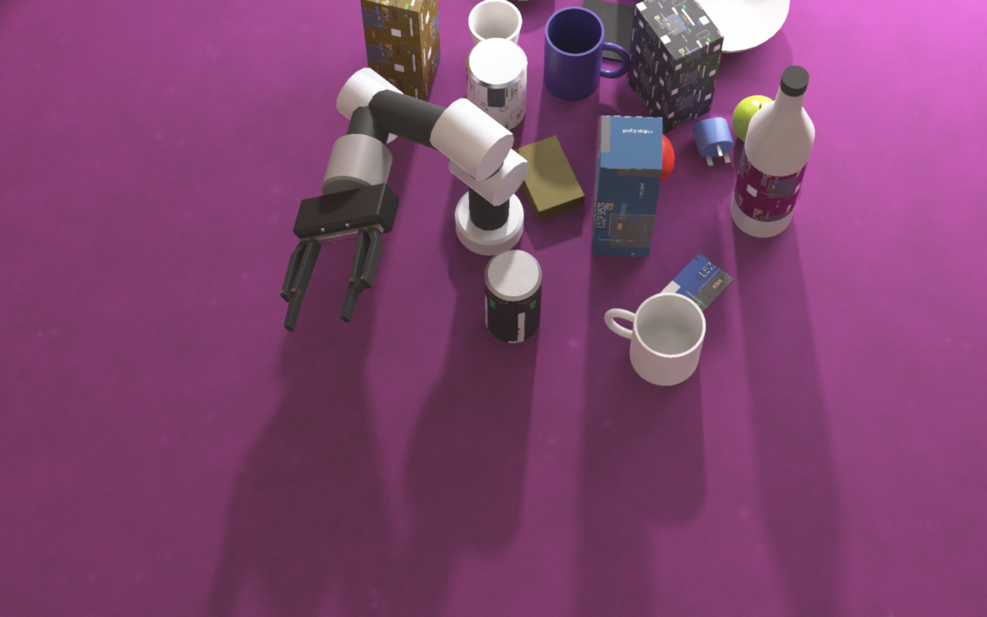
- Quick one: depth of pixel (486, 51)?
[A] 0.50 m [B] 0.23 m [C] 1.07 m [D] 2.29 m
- [D] 2.29 m
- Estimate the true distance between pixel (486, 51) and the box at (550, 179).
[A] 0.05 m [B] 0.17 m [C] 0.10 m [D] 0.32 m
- [B] 0.17 m
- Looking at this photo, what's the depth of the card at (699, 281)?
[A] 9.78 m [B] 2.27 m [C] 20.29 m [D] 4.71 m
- [B] 2.27 m
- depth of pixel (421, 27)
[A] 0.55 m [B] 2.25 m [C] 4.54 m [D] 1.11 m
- [B] 2.25 m
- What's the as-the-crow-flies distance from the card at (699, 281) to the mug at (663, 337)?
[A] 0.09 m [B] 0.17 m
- [A] 0.09 m
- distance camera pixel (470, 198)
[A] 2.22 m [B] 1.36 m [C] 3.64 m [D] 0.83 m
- [A] 2.22 m
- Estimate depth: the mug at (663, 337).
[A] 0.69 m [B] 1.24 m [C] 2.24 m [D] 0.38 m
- [C] 2.24 m
